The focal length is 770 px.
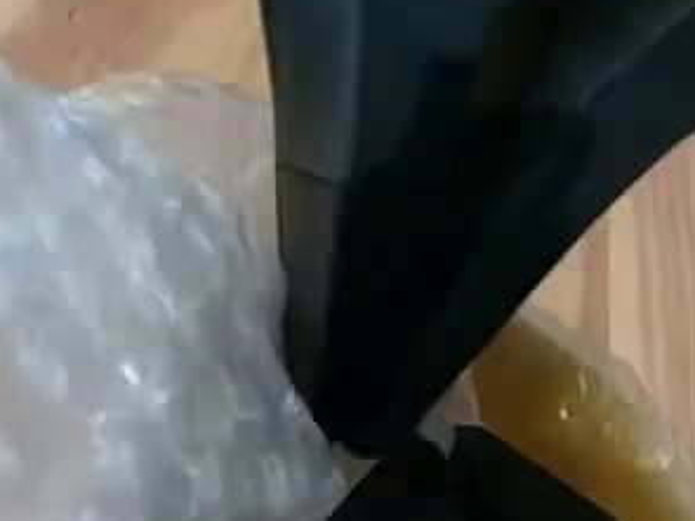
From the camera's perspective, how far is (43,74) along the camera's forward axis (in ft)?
0.88

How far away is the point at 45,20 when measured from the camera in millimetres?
285

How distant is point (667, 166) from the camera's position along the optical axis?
1.192 feet

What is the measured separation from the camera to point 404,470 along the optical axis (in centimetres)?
8.6

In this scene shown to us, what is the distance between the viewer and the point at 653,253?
1.049ft

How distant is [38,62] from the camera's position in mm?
270

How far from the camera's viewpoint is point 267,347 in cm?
10.9

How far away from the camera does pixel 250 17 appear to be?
32.7cm
